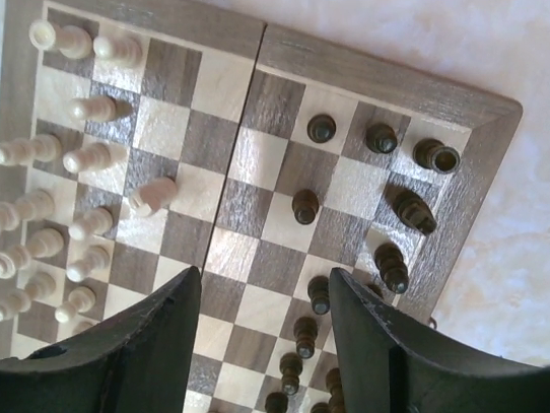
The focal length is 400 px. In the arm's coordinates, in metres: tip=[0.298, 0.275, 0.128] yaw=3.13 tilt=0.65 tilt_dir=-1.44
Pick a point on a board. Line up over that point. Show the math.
Board: at (226, 90)
Spot straight below the gripper: (283, 223)
Error right in the picture ≈ -0.032 m
Error up in the picture ≈ 0.075 m
Picture right, in the arm's axes = (cos(yaw), sin(yaw)) = (cos(3.13), sin(3.13)) = (-1.000, 0.012)
Picture up, in the arm's axes = (-sin(yaw), cos(yaw)) = (-0.012, -1.000)
Move = error right × picture right + error up × picture up = -0.032 × (-1.000, 0.012) + 0.075 × (-0.012, -1.000) = (0.031, -0.075) m
Target = tip + move = (0.298, 0.275) + (0.031, -0.075) = (0.329, 0.200) m
Length of the move = √(0.031² + (-0.075)²) = 0.081 m
Already lined up (within 0.02 m)? 0.081 ≥ 0.02, so no
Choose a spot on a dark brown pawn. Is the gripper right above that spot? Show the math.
Dark brown pawn: at (289, 362)
Spot straight below the gripper: (283, 223)
Error right in the picture ≈ 0.005 m
Error up in the picture ≈ -0.092 m
Picture right, in the arm's axes = (cos(yaw), sin(yaw)) = (cos(3.13), sin(3.13)) = (-1.000, 0.012)
Picture up, in the arm's axes = (-sin(yaw), cos(yaw)) = (-0.012, -1.000)
Move = error right × picture right + error up × picture up = 0.005 × (-1.000, 0.012) + (-0.092) × (-0.012, -1.000) = (-0.004, 0.092) m
Target = tip + move = (0.298, 0.275) + (-0.004, 0.092) = (0.294, 0.367) m
Length of the move = √((-0.004)² + 0.092²) = 0.092 m
Lined up (within 0.02 m)? 0.092 ≥ 0.02, so no
